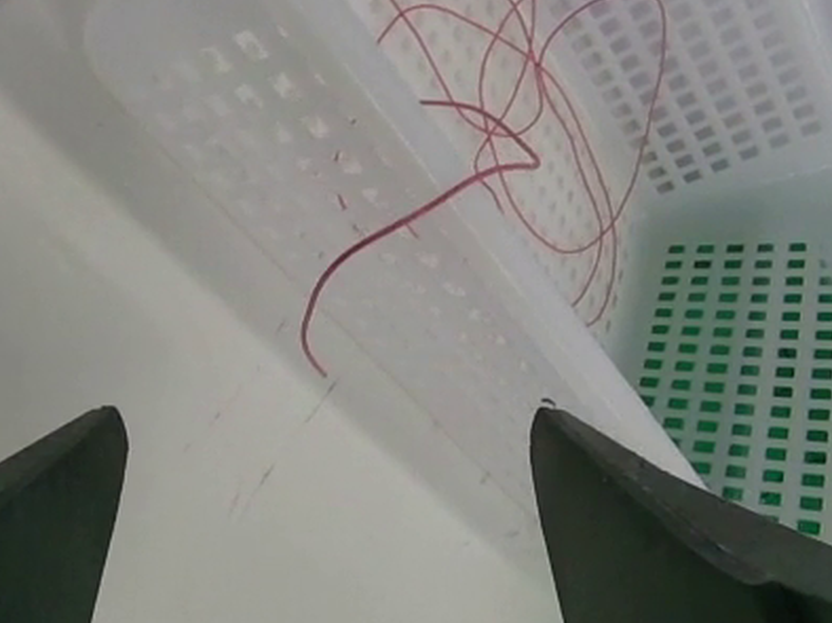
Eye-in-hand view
**Question:** Is the white basket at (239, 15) still farther away than 5.5 in along the line the tool tip is pointing? Answer yes or no.
**Answer:** No

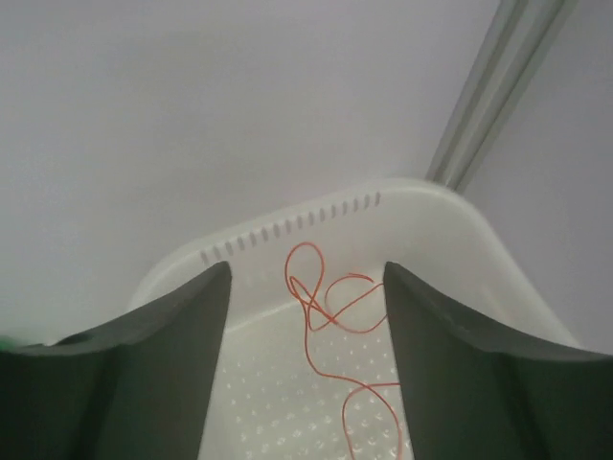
**Question:** Is the white basket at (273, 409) still farther away than 2 in along the line the tool tip is pointing? Answer yes or no.
**Answer:** No

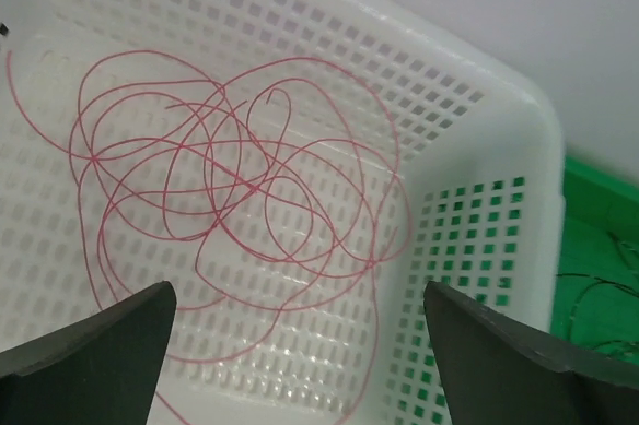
**Question:** Is the green tray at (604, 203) still farther away than 3 in along the line the tool tip is pointing? Answer yes or no.
**Answer:** Yes

